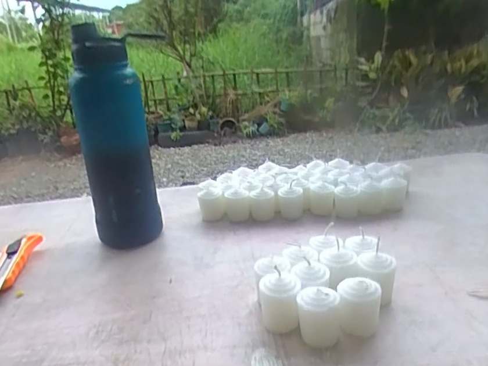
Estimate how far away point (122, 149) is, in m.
0.54
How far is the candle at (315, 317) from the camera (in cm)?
38.2
